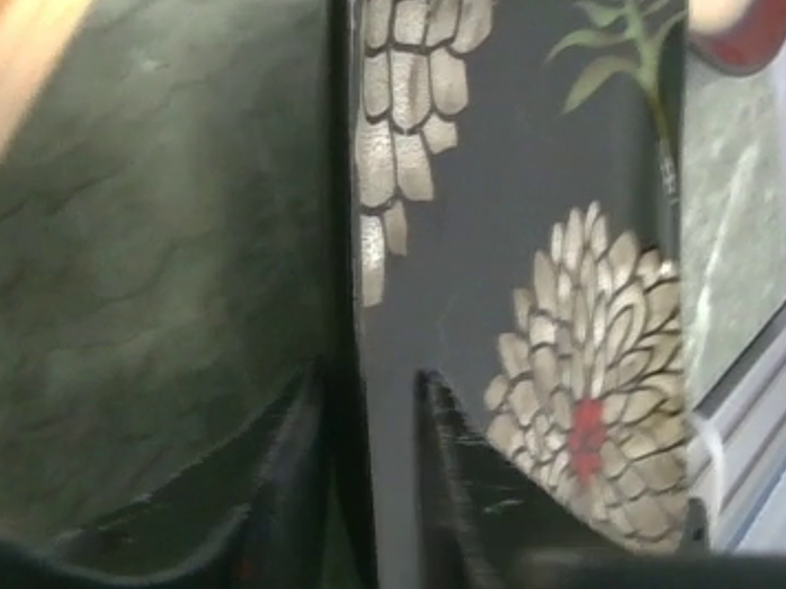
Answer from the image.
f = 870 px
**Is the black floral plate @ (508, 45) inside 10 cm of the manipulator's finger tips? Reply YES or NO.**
YES.

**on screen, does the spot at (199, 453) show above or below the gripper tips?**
Below.

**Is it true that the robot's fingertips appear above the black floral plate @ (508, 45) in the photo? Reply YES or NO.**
NO.

